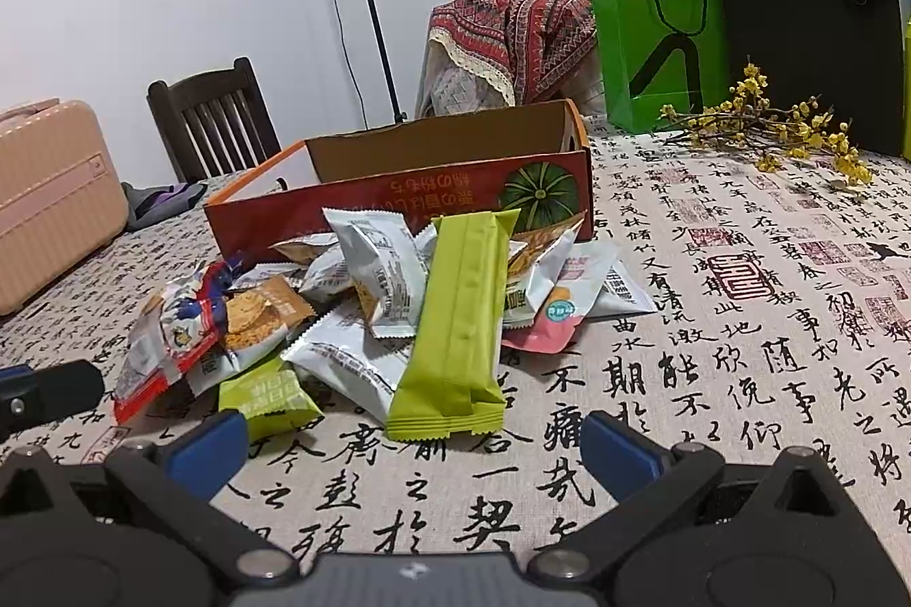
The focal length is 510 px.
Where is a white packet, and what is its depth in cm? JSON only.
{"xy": [386, 265], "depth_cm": 26.5}
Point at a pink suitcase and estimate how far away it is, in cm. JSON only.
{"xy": [24, 194], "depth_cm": 52.7}
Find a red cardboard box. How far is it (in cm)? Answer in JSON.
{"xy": [408, 184], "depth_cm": 37.1}
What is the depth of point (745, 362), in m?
0.216
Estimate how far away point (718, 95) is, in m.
0.572
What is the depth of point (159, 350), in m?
0.262
